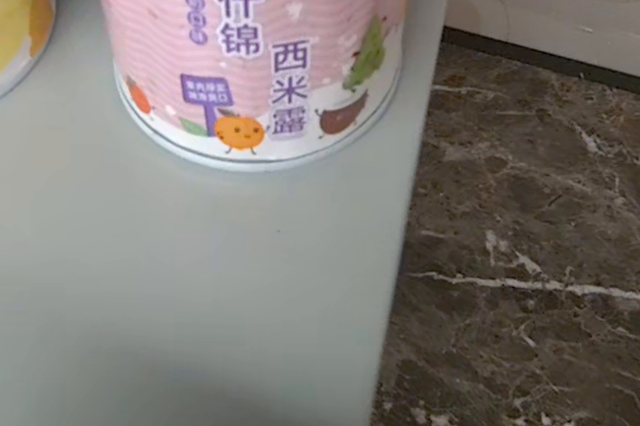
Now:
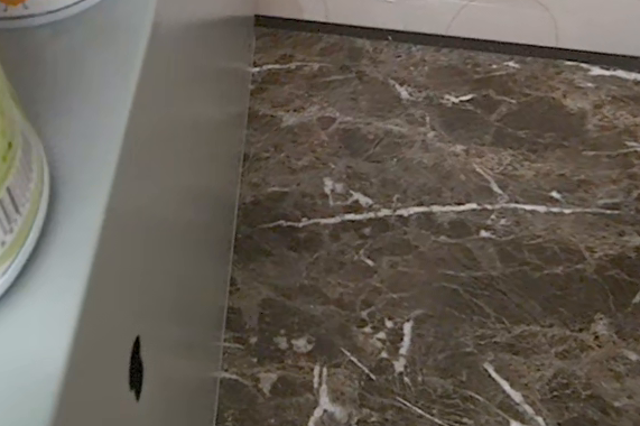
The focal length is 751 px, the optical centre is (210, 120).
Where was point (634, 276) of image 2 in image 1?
out of view
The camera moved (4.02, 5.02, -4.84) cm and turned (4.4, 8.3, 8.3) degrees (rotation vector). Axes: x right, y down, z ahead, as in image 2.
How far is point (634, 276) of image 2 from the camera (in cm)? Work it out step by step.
In image 1: out of view, so can't triangulate
Depth by eye ≈ 54.9 cm
